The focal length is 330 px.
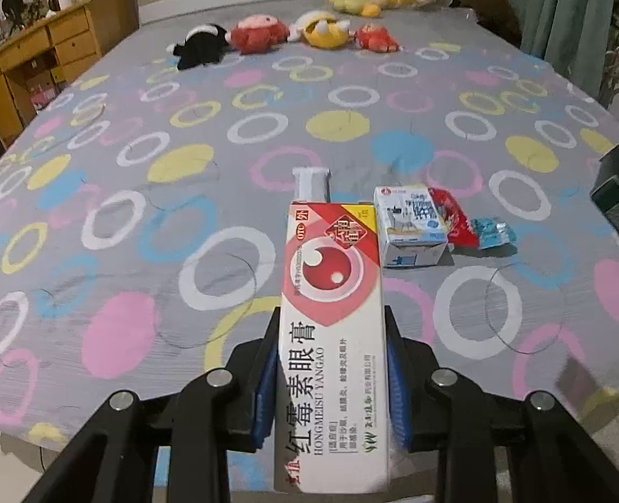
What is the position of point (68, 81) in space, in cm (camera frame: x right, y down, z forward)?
(-137.7, -91.2, 129.8)

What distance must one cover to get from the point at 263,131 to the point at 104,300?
365 millimetres

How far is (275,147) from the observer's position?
1.617 ft

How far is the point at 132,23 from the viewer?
1.45 meters

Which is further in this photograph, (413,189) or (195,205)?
(195,205)

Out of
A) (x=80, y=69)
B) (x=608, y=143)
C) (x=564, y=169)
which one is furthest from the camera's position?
(x=80, y=69)

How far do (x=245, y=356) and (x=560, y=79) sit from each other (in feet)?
3.83

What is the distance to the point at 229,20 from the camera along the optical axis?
1216 millimetres

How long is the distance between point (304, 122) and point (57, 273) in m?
0.46

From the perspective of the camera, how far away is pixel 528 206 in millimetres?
392

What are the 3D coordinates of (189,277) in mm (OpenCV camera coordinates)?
(-131, 29, 344)

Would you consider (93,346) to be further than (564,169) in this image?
No

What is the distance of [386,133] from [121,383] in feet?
1.67

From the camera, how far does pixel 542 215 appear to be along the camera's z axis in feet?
1.24

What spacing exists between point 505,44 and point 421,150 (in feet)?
3.21

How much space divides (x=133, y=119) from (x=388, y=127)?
0.55m

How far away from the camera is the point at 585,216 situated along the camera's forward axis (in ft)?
1.22

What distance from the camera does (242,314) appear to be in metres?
0.31

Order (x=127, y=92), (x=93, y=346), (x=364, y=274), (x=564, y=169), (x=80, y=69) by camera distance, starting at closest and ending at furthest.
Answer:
1. (x=364, y=274)
2. (x=93, y=346)
3. (x=564, y=169)
4. (x=127, y=92)
5. (x=80, y=69)

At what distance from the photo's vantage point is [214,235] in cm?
38.1

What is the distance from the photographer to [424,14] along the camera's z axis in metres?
1.21

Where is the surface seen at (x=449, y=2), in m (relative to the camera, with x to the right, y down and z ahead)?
(0.836, -1.513, 1.456)

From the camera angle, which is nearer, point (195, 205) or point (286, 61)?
point (195, 205)
